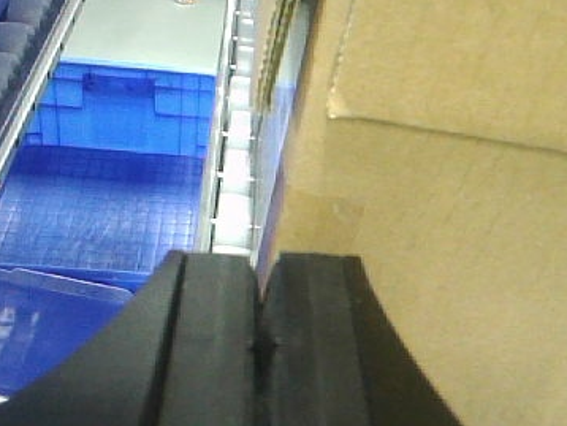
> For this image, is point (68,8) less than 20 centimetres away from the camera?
No.
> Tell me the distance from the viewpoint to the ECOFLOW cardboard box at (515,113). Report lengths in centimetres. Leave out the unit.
18.0
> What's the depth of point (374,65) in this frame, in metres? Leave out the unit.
0.172
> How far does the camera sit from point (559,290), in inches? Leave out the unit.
8.9
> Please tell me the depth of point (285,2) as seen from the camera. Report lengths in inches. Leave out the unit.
7.3
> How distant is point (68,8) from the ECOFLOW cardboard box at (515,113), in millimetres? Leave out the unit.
435
